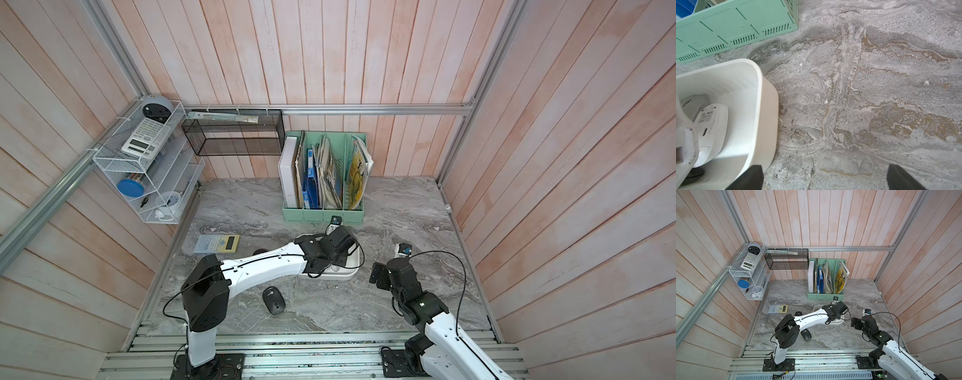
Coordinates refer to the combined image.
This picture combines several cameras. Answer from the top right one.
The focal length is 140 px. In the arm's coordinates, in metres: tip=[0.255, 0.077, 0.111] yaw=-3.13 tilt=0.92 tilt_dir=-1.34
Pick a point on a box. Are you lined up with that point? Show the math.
Box: pixel (760, 80)
Going straight down, the gripper lands at: (848, 166)
Offset right in the picture ≈ -0.100 m
Offset up in the picture ≈ 0.096 m
Picture right, in the arm's axes = (cos(yaw), sin(yaw)) = (cos(-3.13), sin(-3.13)) = (-1.000, -0.012)
Picture up, in the arm's axes = (-sin(yaw), cos(yaw)) = (0.012, -1.000)
Move = offset right × picture right + offset up × picture up = -0.100 × (-1.000, -0.012) + 0.096 × (0.012, -1.000) = (0.101, -0.095) m
Goal = tip + move = (0.255, 0.077) + (0.101, -0.095) = (0.356, -0.018) m
Length of the move = √(0.101² + (-0.095)²) = 0.139 m
Lined up (within 0.02 m)? 0.139 ≥ 0.02, so no
